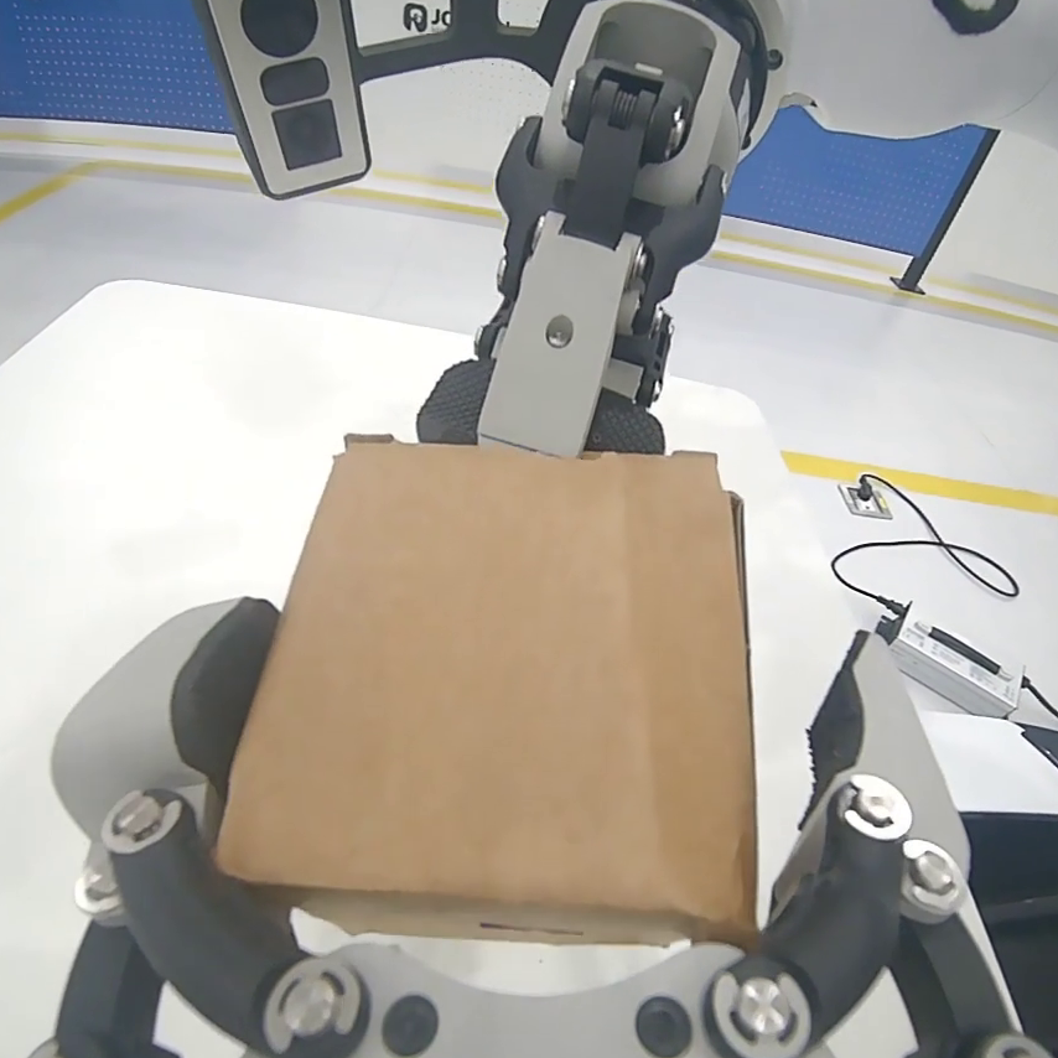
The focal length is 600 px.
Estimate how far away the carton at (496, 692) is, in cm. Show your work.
True size ~ 8.1 cm
Endpoints: (259, 685), (751, 701)
Size in the image = sqrt((751 - 259)**2 + (701 - 685)**2) = 492 px
Distance = focal length * true size / size in the image = 600 * 8.1 / 492 = 9.9 cm
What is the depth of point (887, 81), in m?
0.199
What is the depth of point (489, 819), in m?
0.087
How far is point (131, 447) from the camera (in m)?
0.364
